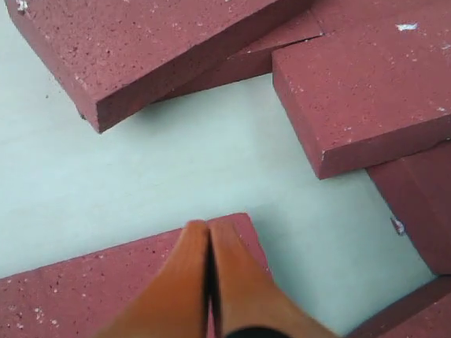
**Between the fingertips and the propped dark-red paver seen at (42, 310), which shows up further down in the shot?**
the propped dark-red paver seen at (42, 310)

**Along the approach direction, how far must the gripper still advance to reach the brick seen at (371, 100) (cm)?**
about 20.3 cm

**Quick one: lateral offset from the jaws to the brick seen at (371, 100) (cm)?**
13.1 cm to the right

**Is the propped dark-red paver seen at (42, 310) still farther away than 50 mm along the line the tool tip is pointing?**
yep

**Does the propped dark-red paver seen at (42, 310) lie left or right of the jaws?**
left

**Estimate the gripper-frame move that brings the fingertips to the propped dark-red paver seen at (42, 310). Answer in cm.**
9.8 cm to the left; 10.0 cm down; 8.3 cm forward

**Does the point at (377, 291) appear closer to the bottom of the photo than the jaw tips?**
yep

